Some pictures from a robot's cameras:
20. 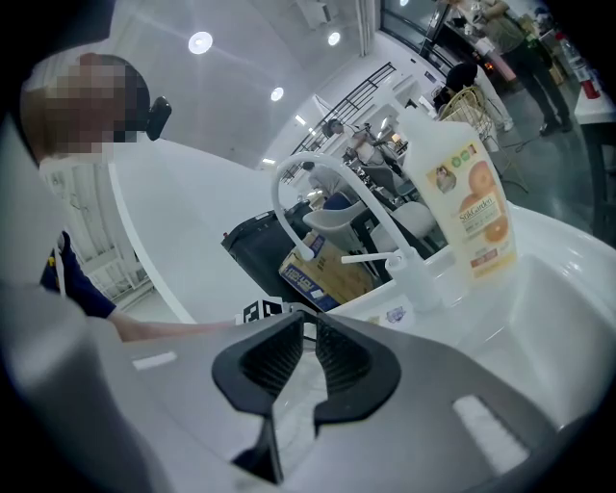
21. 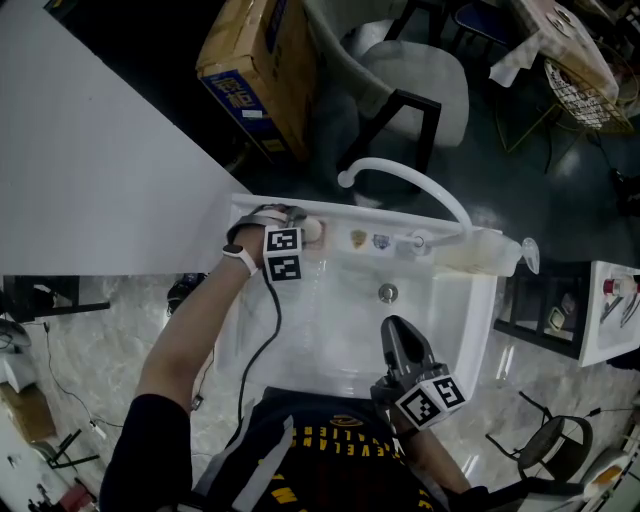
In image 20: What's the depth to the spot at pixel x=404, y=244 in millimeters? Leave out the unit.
191
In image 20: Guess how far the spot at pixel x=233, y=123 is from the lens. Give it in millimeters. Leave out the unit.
3399
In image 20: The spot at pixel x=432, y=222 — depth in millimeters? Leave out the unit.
453
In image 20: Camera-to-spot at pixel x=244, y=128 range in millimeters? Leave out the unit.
3808
